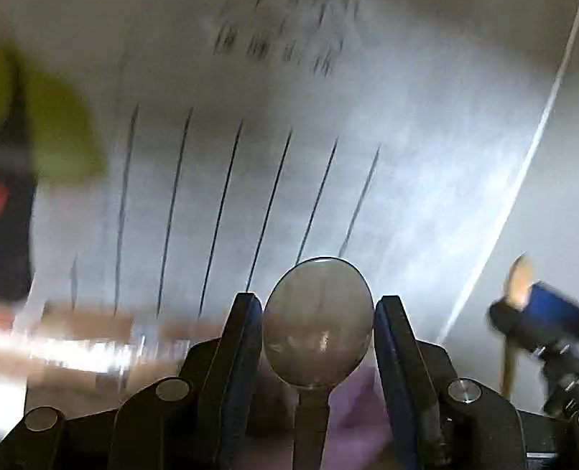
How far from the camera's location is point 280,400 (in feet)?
1.29

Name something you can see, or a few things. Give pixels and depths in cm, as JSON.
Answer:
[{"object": "metal spoon", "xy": [318, 328], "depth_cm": 12.4}]

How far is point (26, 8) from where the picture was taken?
241 millimetres

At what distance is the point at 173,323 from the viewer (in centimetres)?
41.9

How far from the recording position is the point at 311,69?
32.0cm

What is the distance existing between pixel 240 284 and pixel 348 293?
0.29m

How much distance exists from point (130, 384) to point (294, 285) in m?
0.37

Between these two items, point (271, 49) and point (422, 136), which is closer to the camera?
point (271, 49)

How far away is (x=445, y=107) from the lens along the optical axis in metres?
0.36

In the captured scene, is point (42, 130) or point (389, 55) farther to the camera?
point (389, 55)

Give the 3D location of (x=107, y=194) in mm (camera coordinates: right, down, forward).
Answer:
(-146, -30, 333)

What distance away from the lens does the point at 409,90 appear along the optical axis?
34.9 cm

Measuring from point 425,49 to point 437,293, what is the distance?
281 millimetres

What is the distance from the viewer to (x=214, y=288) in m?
0.41

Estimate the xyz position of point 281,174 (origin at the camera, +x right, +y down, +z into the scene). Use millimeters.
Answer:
(-7, -50, 363)

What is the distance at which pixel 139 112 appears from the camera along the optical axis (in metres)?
0.30

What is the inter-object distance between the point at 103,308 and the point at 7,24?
26.2 cm

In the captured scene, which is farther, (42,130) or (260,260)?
(260,260)
